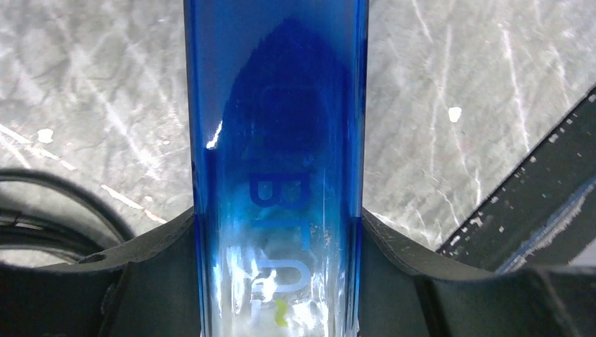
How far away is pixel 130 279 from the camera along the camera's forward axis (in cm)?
6.5

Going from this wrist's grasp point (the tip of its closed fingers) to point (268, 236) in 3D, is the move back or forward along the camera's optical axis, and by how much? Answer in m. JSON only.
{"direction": "back", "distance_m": 0.047}

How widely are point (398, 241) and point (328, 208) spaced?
0.03 m

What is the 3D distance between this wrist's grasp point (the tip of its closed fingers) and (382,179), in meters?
0.09

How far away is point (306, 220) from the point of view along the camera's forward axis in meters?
0.10

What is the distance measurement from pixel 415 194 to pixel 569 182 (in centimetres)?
13.5

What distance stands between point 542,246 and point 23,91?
1.223 ft

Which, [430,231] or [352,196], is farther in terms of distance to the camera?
[430,231]

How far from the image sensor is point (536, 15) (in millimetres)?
192

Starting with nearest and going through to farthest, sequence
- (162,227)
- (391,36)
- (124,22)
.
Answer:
(162,227) → (124,22) → (391,36)

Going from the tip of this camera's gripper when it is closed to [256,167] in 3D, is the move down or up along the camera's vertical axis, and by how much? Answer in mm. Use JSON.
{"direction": "up", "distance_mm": 18}

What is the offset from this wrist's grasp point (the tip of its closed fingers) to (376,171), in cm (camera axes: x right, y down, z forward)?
(5.9, -1.7, 5.6)

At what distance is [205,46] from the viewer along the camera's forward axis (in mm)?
98

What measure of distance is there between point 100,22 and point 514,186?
29.1 cm

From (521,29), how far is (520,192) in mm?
119

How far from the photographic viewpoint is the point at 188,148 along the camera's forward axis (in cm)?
17.6

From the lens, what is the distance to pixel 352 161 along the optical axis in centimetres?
10.6

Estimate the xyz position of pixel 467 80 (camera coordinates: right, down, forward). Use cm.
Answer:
(11.1, -5.9, 19.7)

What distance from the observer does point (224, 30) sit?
9.8 cm

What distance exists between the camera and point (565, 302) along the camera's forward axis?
1.27 inches

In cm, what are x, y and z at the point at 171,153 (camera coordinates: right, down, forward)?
(-7.3, -1.0, 17.5)

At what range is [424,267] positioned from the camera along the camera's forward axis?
0.228ft

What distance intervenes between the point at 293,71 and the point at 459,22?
0.14 m

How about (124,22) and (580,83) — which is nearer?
(124,22)

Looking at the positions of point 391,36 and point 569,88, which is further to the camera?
point 569,88

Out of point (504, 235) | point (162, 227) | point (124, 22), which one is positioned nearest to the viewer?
point (162, 227)

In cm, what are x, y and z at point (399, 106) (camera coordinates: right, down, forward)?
(6.5, -4.1, 19.3)
